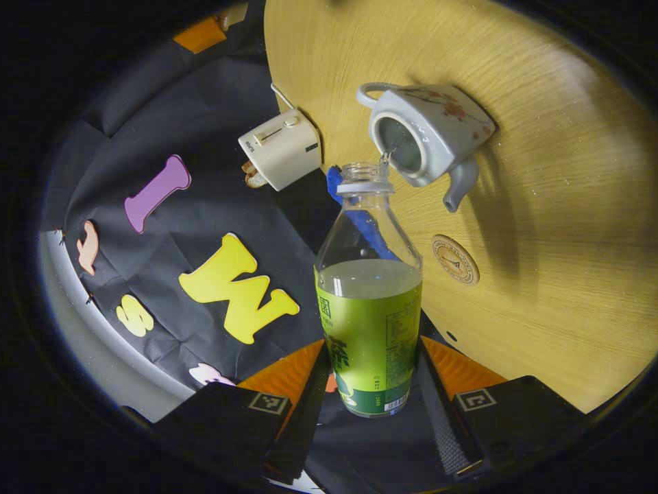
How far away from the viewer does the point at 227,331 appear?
652mm

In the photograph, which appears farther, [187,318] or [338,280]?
[187,318]

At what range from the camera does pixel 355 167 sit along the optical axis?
10.0cm

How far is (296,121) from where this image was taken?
1.201ft

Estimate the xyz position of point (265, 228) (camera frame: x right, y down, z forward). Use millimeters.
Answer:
(-178, -59, 592)

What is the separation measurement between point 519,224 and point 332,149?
43.5 centimetres

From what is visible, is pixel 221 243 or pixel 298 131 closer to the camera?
pixel 298 131

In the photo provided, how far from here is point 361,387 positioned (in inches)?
4.01

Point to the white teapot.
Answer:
(427, 133)

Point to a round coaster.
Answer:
(455, 260)

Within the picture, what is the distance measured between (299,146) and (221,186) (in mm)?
321

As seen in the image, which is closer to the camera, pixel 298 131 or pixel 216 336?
pixel 298 131

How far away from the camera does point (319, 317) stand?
2.122 ft

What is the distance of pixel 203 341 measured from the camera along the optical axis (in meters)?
0.663

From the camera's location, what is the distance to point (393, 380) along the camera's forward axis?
0.101 meters

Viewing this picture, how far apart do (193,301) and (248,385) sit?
701 mm

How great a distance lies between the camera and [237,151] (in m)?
0.578

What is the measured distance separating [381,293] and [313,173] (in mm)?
568

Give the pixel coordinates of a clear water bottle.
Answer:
(370, 302)

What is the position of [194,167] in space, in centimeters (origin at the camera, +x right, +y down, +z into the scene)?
(-44.3, -28.0, 56.1)
